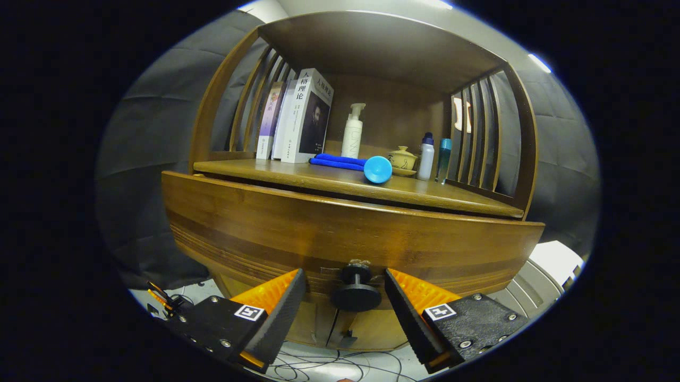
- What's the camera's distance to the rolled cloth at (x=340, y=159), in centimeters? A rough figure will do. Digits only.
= 37
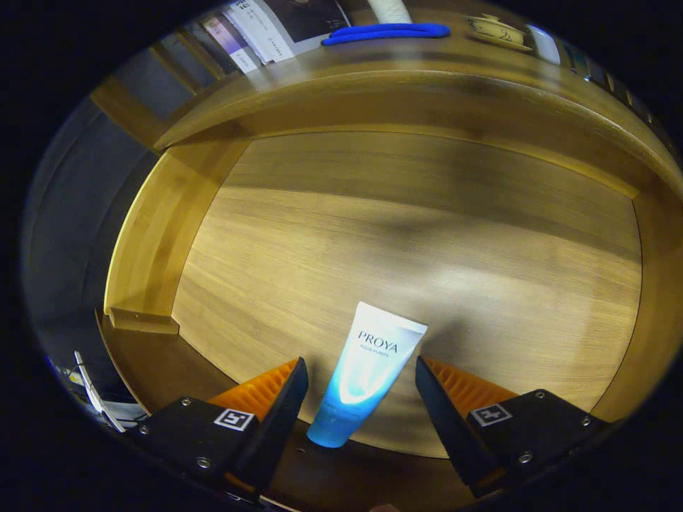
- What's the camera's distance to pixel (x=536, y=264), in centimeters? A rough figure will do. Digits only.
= 13
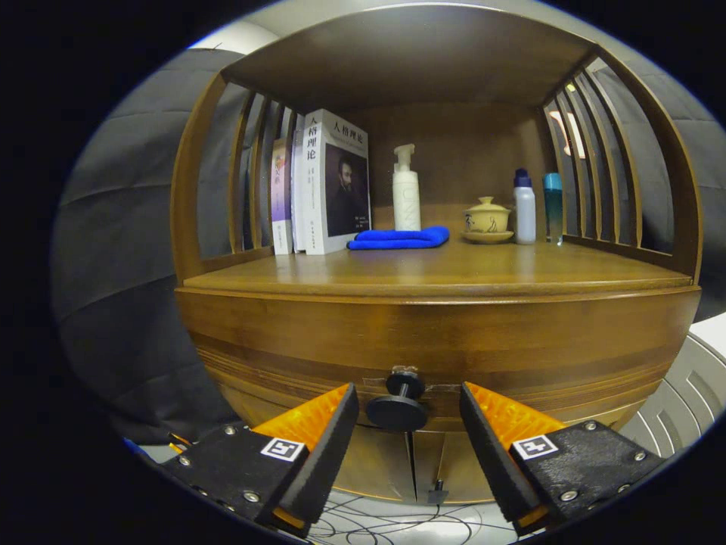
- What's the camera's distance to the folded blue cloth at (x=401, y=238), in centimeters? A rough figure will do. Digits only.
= 35
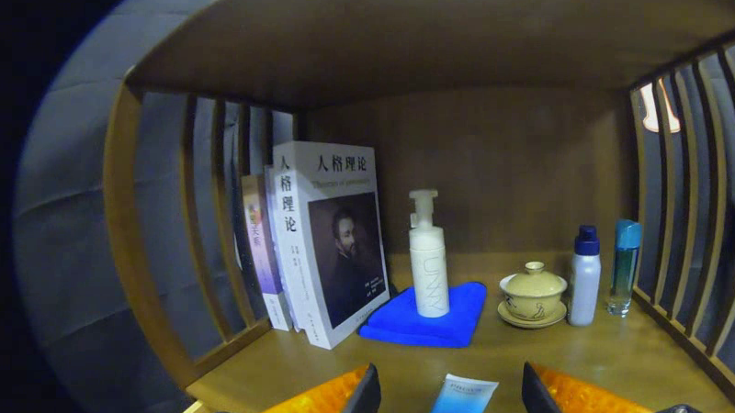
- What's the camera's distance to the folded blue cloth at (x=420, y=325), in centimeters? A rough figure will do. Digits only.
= 32
